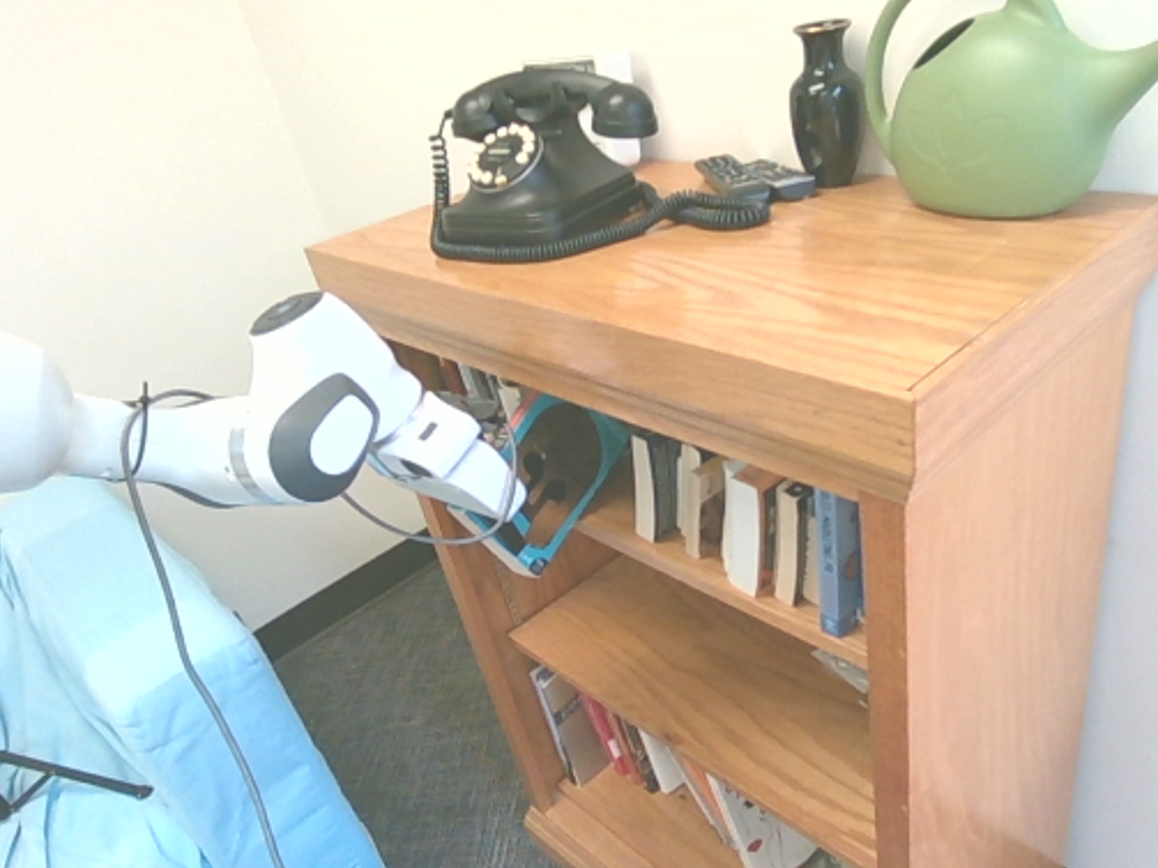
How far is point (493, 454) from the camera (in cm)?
82.6
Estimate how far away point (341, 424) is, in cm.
73.1
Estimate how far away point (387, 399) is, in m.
0.79
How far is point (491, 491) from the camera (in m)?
0.83
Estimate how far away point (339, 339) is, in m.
0.75
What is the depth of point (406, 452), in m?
0.81
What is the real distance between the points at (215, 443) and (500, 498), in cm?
23.8
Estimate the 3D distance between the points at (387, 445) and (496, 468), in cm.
9.7
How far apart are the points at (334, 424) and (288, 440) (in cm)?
3.8
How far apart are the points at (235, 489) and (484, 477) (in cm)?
20.2
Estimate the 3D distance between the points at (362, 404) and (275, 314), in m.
0.10
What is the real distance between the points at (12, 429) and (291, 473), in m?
0.20
